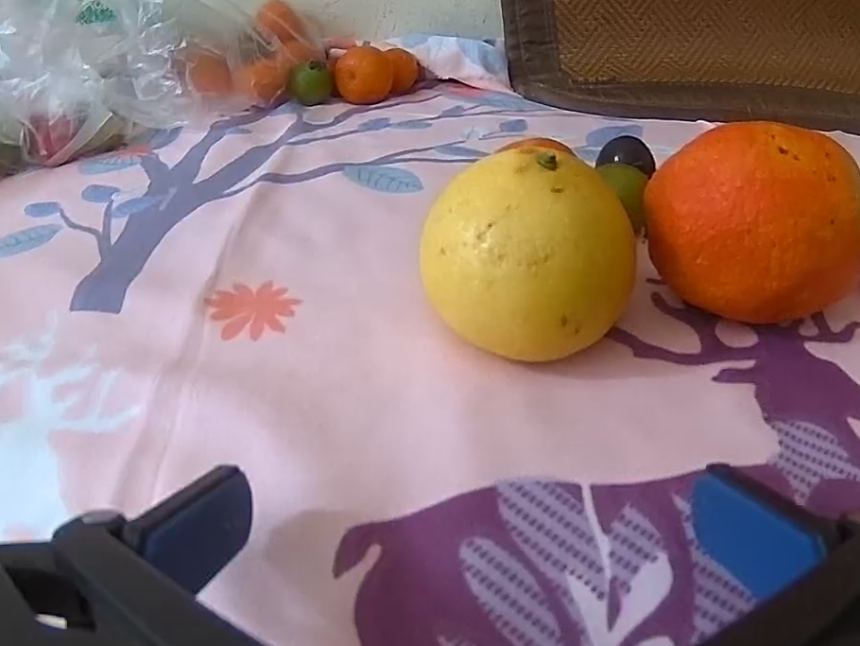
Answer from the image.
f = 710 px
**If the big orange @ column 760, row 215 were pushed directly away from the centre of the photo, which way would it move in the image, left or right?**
right

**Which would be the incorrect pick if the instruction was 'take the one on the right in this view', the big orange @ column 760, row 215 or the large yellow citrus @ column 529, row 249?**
the large yellow citrus

